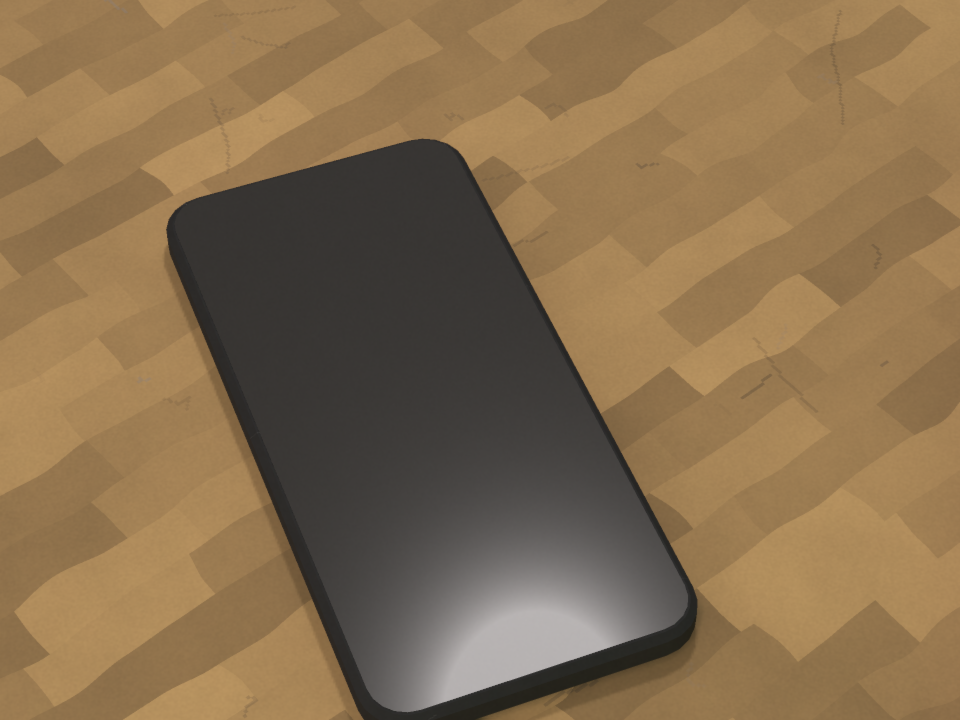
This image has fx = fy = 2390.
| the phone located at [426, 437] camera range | 0.50 meters |
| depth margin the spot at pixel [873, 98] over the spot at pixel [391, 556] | 0.10 meters |
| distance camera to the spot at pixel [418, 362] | 0.51 meters |
